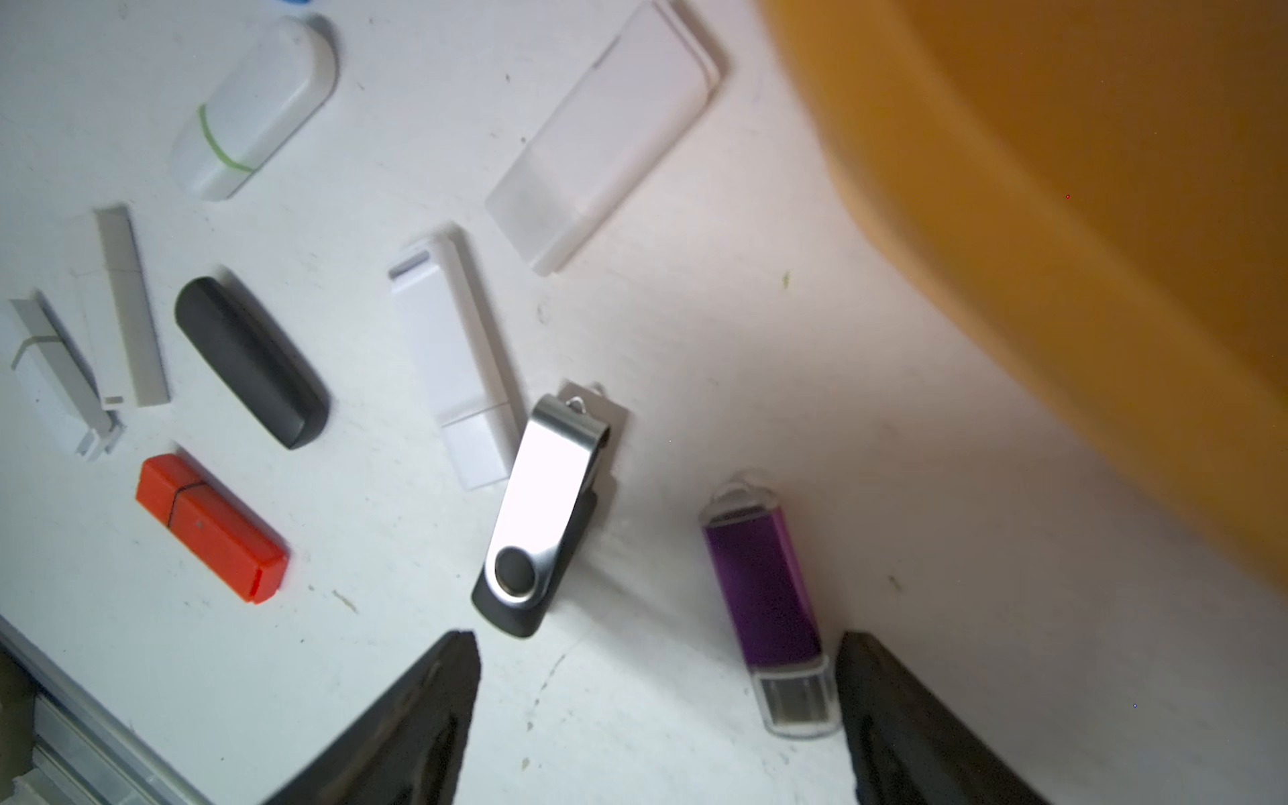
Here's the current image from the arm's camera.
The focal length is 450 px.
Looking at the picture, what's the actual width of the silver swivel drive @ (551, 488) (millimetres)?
20 millimetres wide.
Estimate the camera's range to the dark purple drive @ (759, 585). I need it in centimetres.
Close to 9 centimetres.
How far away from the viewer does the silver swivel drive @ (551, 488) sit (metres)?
0.10 metres from the camera.
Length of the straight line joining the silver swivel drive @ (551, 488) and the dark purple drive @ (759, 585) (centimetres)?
Close to 5 centimetres.
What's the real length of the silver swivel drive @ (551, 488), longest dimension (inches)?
Somewhere around 2 inches.
